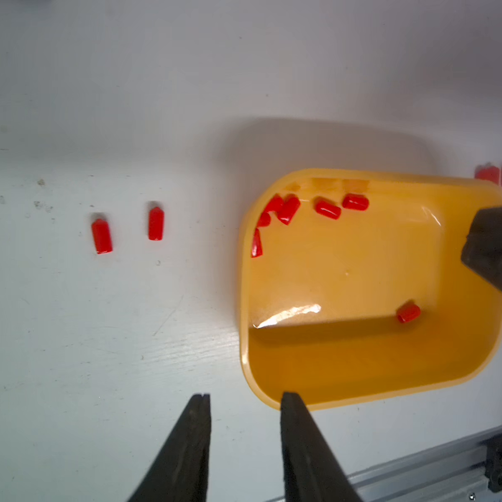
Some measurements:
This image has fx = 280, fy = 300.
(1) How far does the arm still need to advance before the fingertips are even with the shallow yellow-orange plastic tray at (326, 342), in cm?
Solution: 14.2 centimetres
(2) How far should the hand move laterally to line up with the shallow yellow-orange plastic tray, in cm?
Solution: Right: 7.5 centimetres
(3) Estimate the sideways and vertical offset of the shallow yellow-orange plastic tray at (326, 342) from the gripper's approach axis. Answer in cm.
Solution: Right: 7.5 centimetres and down: 11.2 centimetres
